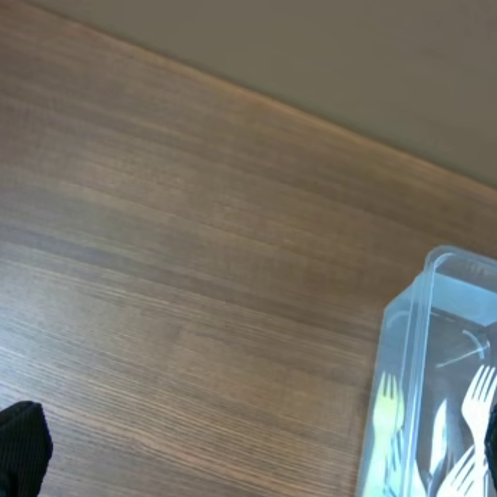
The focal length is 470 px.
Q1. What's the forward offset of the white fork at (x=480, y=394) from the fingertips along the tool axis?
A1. Close to 0.257 metres.

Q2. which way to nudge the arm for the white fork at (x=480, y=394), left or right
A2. Hmm, right.

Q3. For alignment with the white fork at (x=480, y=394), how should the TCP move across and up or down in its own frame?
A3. Go 0.191 metres right and 0.225 metres down.

